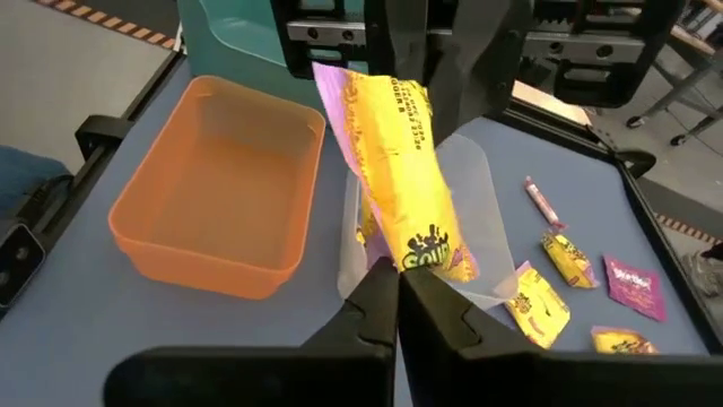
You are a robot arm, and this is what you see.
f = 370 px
**Question:** From where this photo was taken, how far away is the spot at pixel (705, 257)? Answer in a sentence.
**Answer:** The spot at pixel (705, 257) is at a depth of 235.6 cm.

**Question:** what is distance between the spot at pixel (511, 267) and the spot at pixel (499, 119)
Answer in a sentence.
**Answer:** The vector from the spot at pixel (511, 267) to the spot at pixel (499, 119) has a length of 37.9 cm.

**Question:** Between the spot at pixel (501, 332) and the spot at pixel (140, 130), how much farther out is the latter? Answer in a sentence.
**Answer:** The difference in camera distance, the spot at pixel (140, 130) minus the spot at pixel (501, 332), is 28.4 cm.

**Question:** camera to the spot at pixel (499, 119) distance pls
Tell me briefly.
**Answer:** The depth of the spot at pixel (499, 119) is 61.6 cm.

